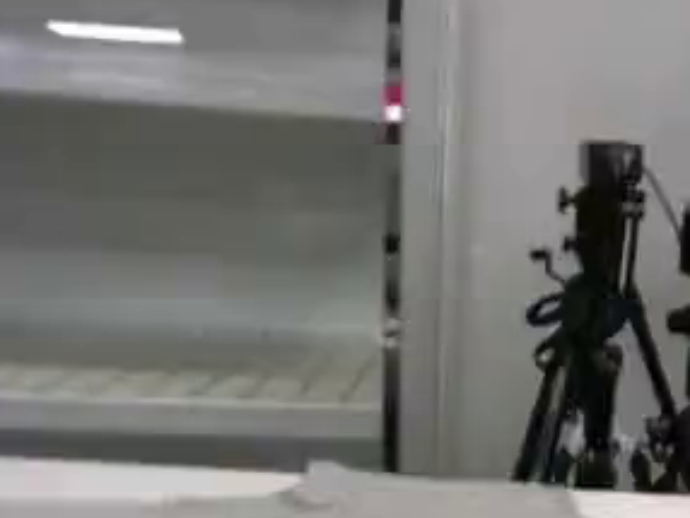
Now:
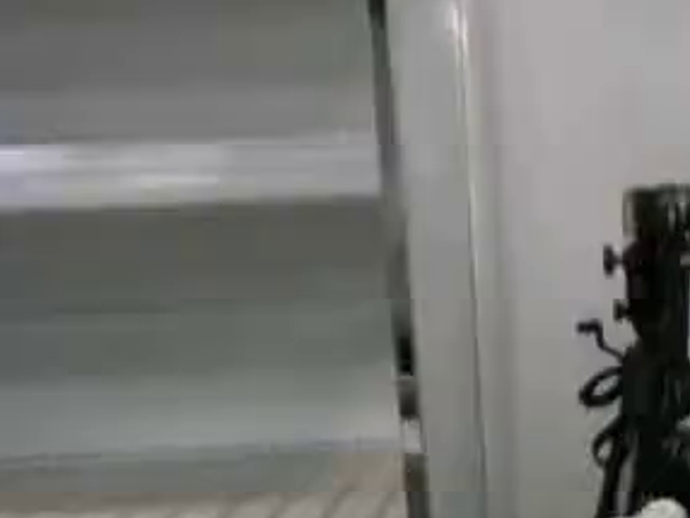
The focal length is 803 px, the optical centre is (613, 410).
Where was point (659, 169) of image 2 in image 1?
[619, 128]
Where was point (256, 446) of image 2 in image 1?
[232, 332]
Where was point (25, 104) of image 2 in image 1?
out of view
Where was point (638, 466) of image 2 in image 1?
[570, 376]
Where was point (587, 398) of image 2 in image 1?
[533, 318]
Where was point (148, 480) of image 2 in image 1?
[136, 351]
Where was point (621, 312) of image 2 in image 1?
[568, 245]
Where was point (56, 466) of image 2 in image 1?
[45, 331]
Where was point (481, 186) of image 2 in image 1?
[453, 119]
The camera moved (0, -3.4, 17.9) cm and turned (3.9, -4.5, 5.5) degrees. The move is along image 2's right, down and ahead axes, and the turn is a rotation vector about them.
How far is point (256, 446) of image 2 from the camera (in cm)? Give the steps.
In image 1: (232, 332)
Lens distortion: small
Without the rotation = (232, 332) rotated by (-3.9, 4.5, -5.5) degrees = (305, 421)
Shift in x = 305 - 256 = 49 px
Pixels from centre = 305 - 613 = -308 px
Depth = (focal length · move right - pixels from centre · move ahead) / shift = (803 · 0 - (-308) · 17.9) / 49 = (0 - (-5513.2)) / 49 = 5513.2 / 49 = 112.5 cm
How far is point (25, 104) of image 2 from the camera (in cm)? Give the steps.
In image 1: out of view, so can't triangulate
Estimated depth ≈ 107.5 cm
